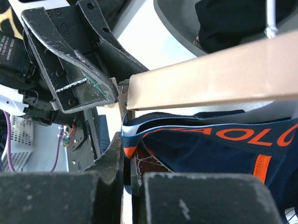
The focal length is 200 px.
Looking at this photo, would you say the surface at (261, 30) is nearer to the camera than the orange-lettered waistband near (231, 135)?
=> no
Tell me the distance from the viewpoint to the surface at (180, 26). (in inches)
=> 12.2 in
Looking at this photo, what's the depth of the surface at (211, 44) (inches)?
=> 10.2 in
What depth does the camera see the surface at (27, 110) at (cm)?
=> 42.8 cm
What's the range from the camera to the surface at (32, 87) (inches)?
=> 11.4 in
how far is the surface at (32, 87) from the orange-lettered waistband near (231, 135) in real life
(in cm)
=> 28.1 cm
